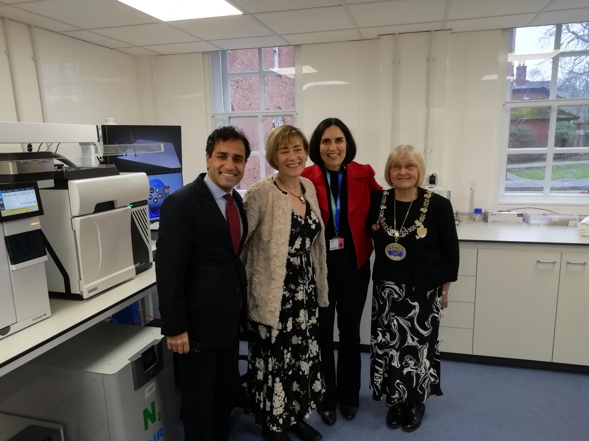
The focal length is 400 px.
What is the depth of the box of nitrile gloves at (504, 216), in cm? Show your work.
Endpoints: (485, 216), (523, 217)
Physical span ≈ 32.2 cm
Apparent span = sqrt((523 - 485)^2 + (217 - 216)^2) = 38 px
Distance = focal length * physical span / apparent span = 400 * 32.2 / 38 = 338.9 cm
